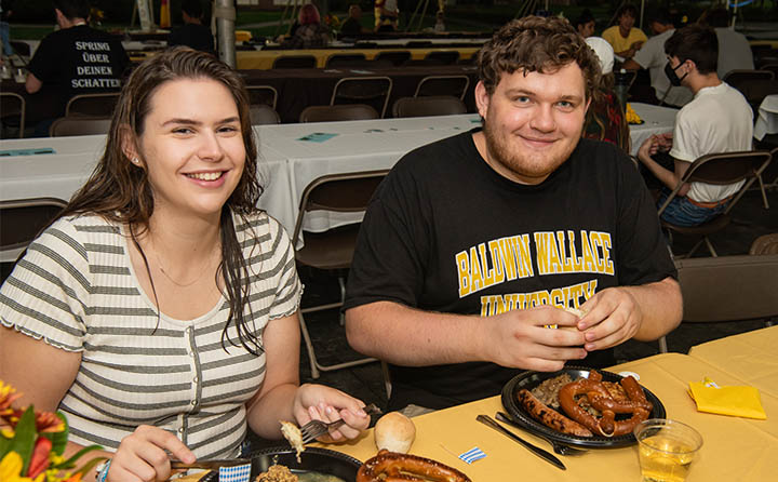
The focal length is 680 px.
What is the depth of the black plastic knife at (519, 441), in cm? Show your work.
Edges: (477, 415), (565, 467)
True size parallel to the image plane ≈ 18.3 cm
Size in the image = √((565 − 477)² + (467 − 415)²) = 102 px
Depth = focal length × true size ÷ size in the image = 680 × 18.3 ÷ 102 = 122.0 cm
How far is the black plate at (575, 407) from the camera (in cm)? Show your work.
Edges: (505, 410), (664, 407)
True size parallel to the image plane ≈ 30.1 cm
Size in the image = √((664 − 505)² + (410 − 407)²) = 159 px
Depth = focal length × true size ÷ size in the image = 680 × 30.1 ÷ 159 = 128.7 cm
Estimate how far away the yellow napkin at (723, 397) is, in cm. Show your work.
Edges: (688, 393), (762, 405)
True size parallel to the image plane ≈ 15.0 cm
Size in the image = √((762 − 688)² + (405 − 393)²) = 75 px
Depth = focal length × true size ÷ size in the image = 680 × 15.0 ÷ 75 = 136.0 cm
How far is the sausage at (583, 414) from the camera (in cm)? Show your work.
Edges: (563, 411), (612, 411)
True size parallel to the image plane ≈ 9.3 cm
Size in the image = 612 − 563 = 49 px
Depth = focal length × true size ÷ size in the image = 680 × 9.3 ÷ 49 = 129.1 cm
